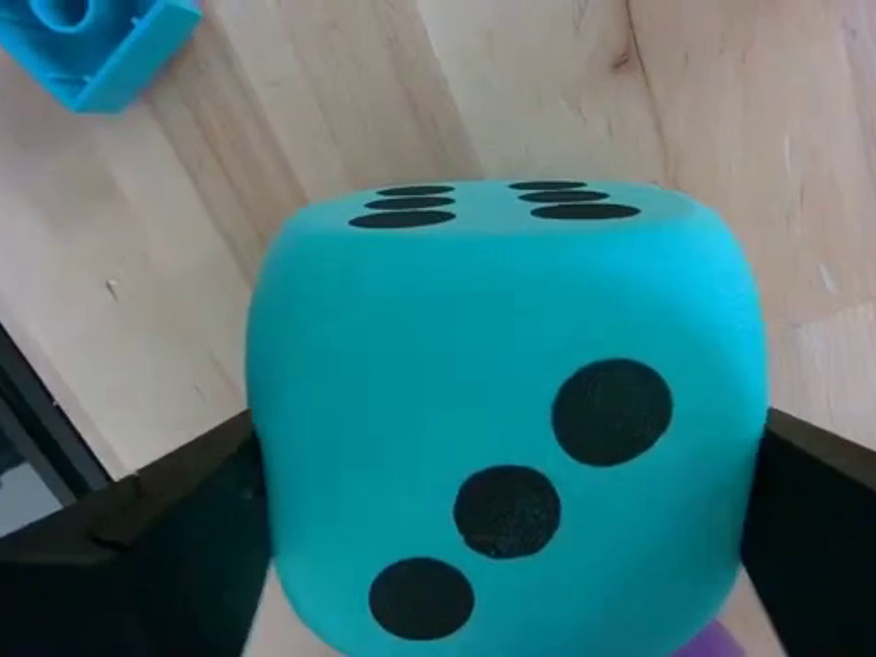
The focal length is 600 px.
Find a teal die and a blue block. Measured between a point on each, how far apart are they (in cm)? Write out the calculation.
Teal die: at (506, 365), depth: about 7.8 cm
Blue block: at (93, 46), depth: about 12.0 cm
Gap across the image: about 10.2 cm
Depth gap = 12.0 - 7.8 = 4.2 cm
Straight-line distance = sqrt(gap across the image^2 + depth gap^2) = sqrt(10.2^2 + 4.2^2) = 11.0 cm
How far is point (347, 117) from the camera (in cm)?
14.5
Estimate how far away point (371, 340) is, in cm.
7.7
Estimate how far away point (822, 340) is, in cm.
16.2
